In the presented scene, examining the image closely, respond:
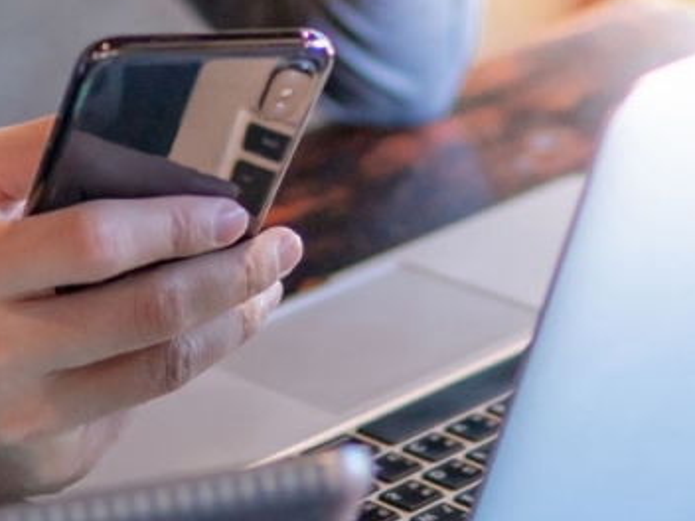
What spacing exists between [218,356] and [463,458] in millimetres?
154

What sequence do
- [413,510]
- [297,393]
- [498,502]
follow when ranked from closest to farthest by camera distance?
[498,502]
[413,510]
[297,393]

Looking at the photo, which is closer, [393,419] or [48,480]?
[48,480]

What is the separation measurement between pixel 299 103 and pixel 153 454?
236mm

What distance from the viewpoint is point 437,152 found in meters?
1.23

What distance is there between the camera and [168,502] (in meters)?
0.46

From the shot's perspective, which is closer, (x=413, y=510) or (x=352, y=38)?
(x=413, y=510)

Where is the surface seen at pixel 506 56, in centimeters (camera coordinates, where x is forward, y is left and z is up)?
(141, -12, 15)

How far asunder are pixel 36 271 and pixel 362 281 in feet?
1.40

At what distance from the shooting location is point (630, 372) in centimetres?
63

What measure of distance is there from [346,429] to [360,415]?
0.07 feet

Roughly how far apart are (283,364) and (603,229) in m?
0.37

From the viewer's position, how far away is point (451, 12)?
1.33 metres

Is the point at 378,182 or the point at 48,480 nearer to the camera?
the point at 48,480

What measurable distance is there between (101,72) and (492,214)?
0.52 meters

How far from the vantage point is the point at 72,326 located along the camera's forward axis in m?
0.64

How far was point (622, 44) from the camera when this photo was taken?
4.56 feet

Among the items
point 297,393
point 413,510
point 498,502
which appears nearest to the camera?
point 498,502

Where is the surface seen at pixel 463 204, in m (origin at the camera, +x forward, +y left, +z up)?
(1.15, -0.07, 0.03)

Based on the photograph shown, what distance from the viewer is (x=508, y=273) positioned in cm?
104

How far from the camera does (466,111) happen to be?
1.31 metres

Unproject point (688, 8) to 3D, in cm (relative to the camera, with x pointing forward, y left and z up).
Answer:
(146, -25, 19)

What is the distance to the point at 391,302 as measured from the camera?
3.30ft
